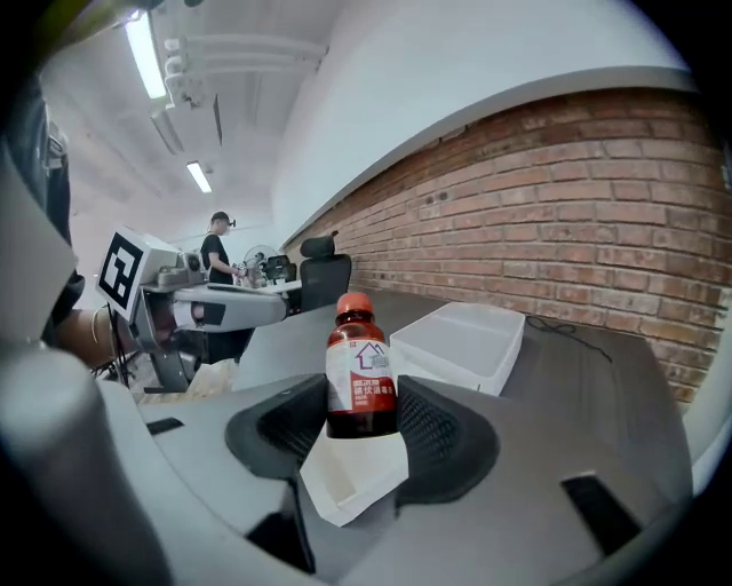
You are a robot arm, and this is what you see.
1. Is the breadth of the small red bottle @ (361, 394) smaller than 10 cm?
yes
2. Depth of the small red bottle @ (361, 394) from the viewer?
0.097 m
